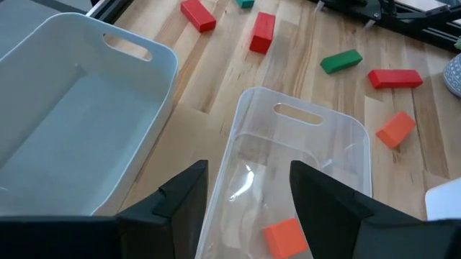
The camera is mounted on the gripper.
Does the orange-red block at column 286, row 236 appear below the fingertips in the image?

yes

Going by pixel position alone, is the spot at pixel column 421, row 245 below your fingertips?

yes

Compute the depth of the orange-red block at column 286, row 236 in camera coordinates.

22.5cm

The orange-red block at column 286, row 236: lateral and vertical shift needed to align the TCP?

4.2cm right, 11.7cm down

